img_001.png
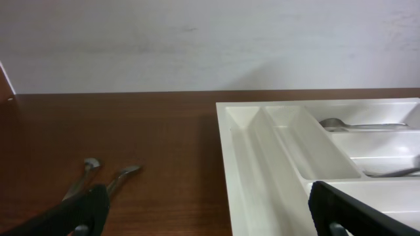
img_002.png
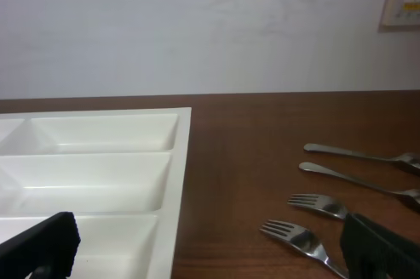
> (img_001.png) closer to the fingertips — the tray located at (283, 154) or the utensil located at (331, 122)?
the tray
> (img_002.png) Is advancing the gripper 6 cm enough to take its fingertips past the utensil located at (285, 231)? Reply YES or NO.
NO
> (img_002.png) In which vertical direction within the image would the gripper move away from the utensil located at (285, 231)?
up
